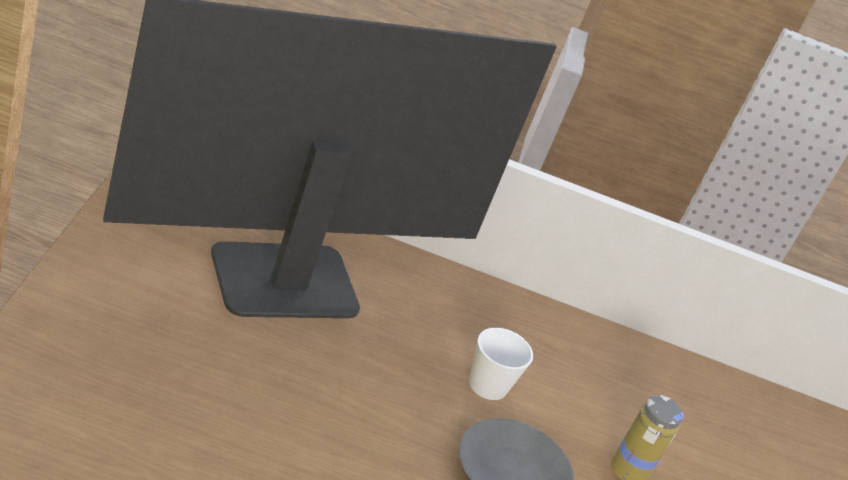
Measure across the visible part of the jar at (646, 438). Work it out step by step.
Physical size ≈ 5.8 cm
Edge pixels: (629, 429), (665, 450)
Size in pixels = √((665 - 629)² + (450 - 429)²) = 42 px
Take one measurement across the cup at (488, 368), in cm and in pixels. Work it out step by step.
Physical size ≈ 10.9 cm
Edge pixels: (473, 389), (516, 334)
Size in pixels = √((516 - 473)² + (389 - 334)²) = 70 px
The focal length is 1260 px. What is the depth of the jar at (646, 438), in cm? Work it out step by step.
Depth = focal length × physical size / size in pixels = 1260 × 5.8 / 42 = 174.0 cm
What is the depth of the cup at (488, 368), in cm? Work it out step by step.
Depth = focal length × physical size / size in pixels = 1260 × 10.9 / 70 = 196.2 cm
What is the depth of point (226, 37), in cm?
167.6
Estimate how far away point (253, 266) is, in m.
1.998
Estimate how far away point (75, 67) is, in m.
3.489
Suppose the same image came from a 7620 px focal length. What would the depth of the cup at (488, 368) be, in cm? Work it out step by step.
Depth = focal length × physical size / size in pixels = 7620 × 10.9 / 70 = 1186.5 cm
